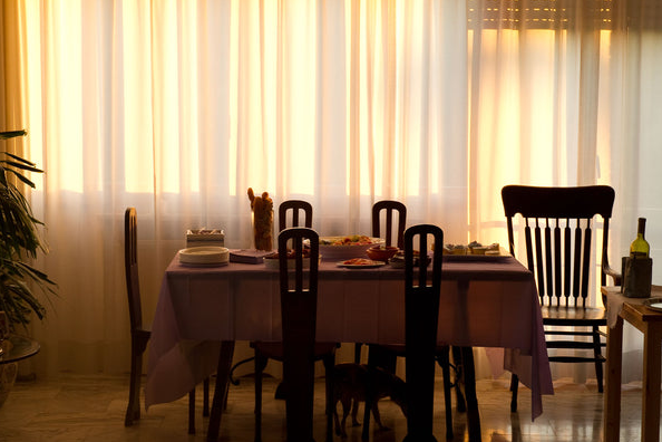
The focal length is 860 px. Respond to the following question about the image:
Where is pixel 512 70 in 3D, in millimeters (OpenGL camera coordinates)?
(1009, 835, -4772)

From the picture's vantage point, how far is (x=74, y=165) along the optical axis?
15.8 ft

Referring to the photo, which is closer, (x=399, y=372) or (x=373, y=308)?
(x=373, y=308)

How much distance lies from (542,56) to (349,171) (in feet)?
4.09

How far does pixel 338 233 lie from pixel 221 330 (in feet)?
4.37

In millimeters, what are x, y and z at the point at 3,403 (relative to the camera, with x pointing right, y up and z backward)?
(-1655, -922, -4324)

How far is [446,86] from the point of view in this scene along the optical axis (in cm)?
476

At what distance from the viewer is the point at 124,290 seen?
487 cm

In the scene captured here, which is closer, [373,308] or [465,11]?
[373,308]

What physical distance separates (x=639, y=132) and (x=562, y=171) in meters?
0.47

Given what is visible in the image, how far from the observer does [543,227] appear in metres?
4.88

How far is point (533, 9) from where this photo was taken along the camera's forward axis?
4.73 metres

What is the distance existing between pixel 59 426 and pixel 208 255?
1.13 metres

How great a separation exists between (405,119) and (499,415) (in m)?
1.66

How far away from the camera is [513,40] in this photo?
476 centimetres

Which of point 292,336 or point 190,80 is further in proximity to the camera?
point 190,80

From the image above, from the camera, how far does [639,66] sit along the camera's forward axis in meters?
4.73

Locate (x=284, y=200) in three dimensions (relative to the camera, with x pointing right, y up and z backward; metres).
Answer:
(-0.26, 0.12, -4.82)

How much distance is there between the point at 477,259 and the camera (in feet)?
12.8

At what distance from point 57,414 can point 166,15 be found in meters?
2.21

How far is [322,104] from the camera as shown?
188 inches
